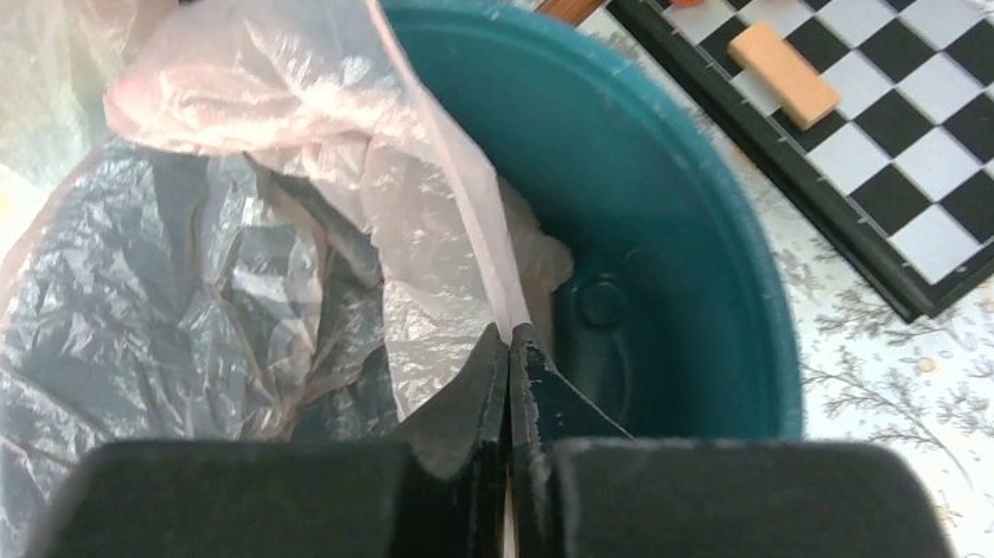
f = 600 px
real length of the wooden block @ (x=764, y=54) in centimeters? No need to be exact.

It comes to about 8 cm.

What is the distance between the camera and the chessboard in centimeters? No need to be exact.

About 37 cm from the camera.

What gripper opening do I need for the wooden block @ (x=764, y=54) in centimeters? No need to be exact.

I'd estimate 3 cm.

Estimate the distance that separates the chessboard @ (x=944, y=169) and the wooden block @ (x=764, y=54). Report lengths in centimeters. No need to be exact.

Roughly 13 cm in a straight line.

